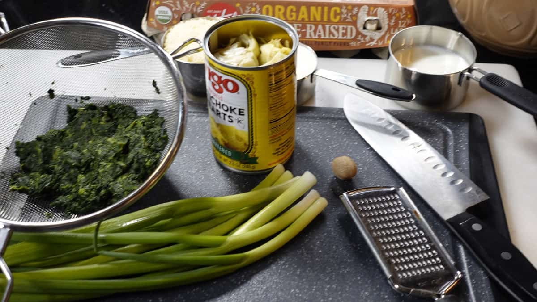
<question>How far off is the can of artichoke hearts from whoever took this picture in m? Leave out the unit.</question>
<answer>0.553</answer>
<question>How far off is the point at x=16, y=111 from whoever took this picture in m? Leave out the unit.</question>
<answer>0.662</answer>
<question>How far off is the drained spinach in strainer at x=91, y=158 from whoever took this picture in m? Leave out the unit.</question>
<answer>0.590</answer>
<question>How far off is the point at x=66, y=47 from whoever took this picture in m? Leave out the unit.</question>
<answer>0.686</answer>
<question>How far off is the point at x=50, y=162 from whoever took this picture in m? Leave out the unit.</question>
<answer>0.597</answer>
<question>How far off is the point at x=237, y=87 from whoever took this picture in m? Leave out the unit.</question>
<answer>0.554</answer>
